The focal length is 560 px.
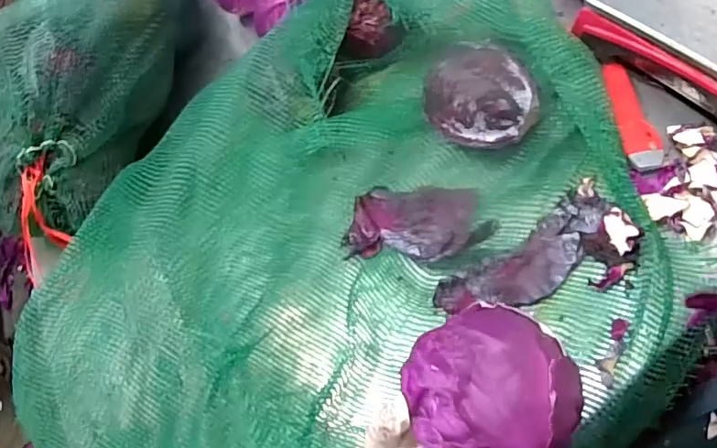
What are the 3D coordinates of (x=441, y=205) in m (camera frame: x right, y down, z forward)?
(0.083, -0.019, 0.562)

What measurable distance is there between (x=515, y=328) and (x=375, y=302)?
268mm

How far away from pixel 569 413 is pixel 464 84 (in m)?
0.332

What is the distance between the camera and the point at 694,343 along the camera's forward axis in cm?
41.8

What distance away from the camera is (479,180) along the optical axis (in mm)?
557

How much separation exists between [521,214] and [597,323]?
13.1 cm

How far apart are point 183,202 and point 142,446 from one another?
0.242m

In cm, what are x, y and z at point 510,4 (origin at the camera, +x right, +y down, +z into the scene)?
(15.8, -23.4, 55.2)

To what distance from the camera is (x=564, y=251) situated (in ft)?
1.547

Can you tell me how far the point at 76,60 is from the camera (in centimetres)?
58.0

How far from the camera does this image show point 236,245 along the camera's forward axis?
548 mm

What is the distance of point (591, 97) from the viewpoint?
48.8cm

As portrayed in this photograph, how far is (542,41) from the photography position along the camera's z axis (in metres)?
0.520

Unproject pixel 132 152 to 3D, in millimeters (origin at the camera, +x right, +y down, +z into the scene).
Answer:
(-323, -86, 742)

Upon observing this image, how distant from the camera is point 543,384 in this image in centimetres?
25.5

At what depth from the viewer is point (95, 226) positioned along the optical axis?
0.533 m
